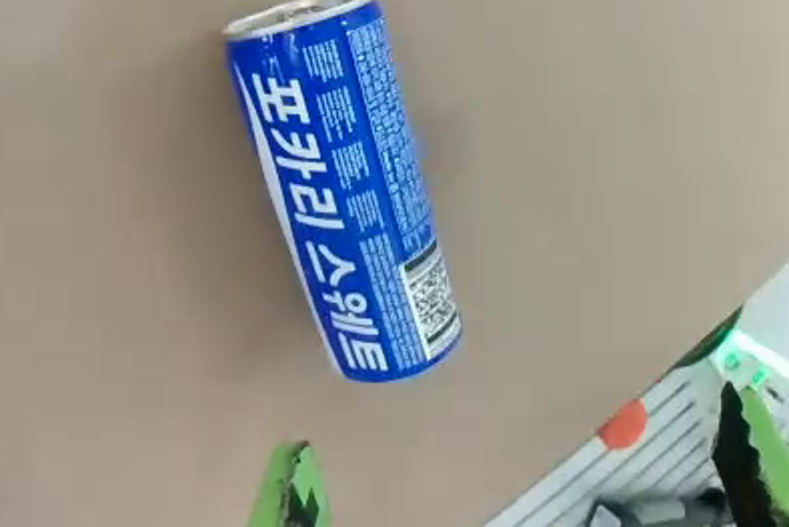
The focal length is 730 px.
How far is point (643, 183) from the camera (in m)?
0.35
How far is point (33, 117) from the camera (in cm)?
20.7
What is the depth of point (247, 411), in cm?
28.3
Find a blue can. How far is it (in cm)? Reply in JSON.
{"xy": [347, 211], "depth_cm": 22.3}
